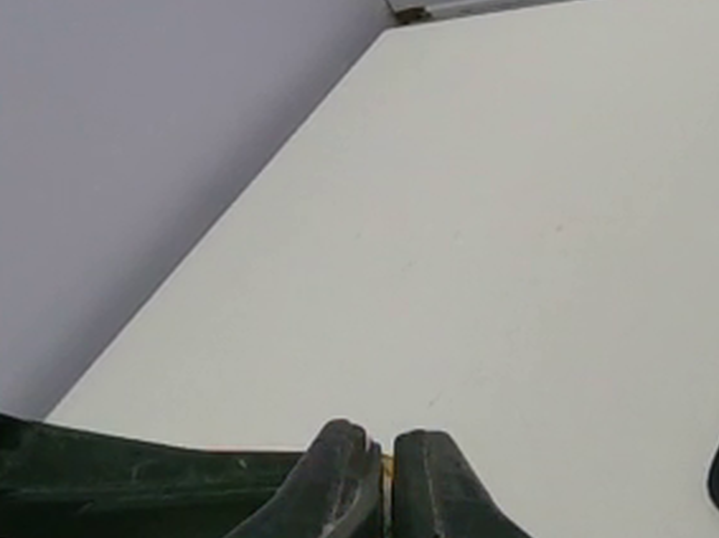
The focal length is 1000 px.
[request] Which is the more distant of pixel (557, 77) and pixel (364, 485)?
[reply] That's pixel (557, 77).
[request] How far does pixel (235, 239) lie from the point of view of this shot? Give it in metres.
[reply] Close to 0.794 m.
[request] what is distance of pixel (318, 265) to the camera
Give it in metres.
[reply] Somewhere near 0.684 m.
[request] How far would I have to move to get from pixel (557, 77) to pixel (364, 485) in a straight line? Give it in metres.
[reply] They're about 0.595 m apart.
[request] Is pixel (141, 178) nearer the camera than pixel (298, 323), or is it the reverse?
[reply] Closer: pixel (298, 323)
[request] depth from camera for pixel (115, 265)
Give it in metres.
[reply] About 0.817 m from the camera.
